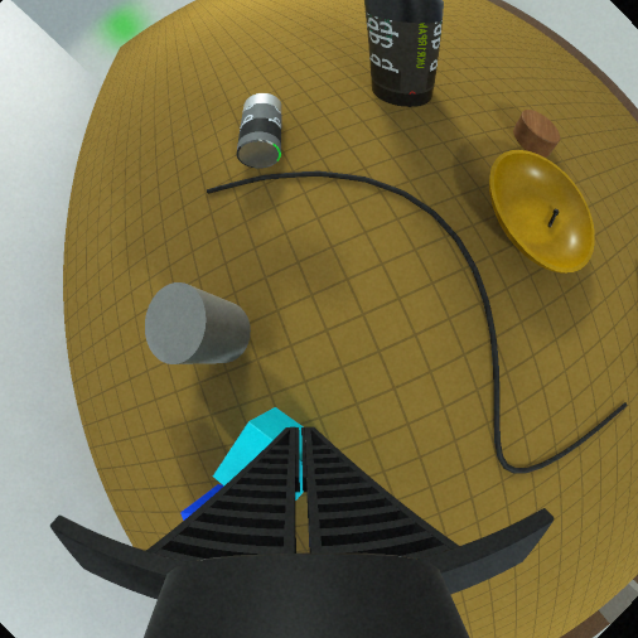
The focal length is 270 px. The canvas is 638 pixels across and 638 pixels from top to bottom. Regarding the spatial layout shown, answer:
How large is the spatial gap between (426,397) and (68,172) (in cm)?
80.9

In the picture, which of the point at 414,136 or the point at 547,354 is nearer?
the point at 547,354

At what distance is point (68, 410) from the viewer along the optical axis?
0.280 metres

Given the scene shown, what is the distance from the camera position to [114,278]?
201 mm

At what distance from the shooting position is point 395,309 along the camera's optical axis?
15.7 centimetres

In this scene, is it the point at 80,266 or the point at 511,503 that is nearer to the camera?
the point at 511,503

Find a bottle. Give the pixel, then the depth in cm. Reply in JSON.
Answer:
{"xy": [400, 39], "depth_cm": 10.9}

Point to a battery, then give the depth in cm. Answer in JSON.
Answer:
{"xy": [260, 131], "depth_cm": 15.5}

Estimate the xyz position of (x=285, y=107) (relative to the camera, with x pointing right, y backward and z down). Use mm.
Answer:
(-28, -194, -193)

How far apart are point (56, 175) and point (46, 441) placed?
557 mm

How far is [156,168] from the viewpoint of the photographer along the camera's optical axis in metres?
0.211

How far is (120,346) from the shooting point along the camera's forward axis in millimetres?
189

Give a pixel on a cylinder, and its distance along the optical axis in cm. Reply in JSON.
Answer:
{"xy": [194, 327], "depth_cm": 11.9}

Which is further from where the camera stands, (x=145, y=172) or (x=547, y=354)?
(x=145, y=172)

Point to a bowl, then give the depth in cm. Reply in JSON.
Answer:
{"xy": [533, 208], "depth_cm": 14.3}

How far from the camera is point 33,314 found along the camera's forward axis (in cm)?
26.3

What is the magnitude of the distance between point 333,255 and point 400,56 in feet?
0.537

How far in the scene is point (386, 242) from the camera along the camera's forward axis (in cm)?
16.3

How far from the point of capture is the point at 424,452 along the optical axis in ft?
0.467

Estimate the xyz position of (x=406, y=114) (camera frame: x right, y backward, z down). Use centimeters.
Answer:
(7.6, -17.3, -17.0)

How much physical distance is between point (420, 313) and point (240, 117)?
0.236 metres
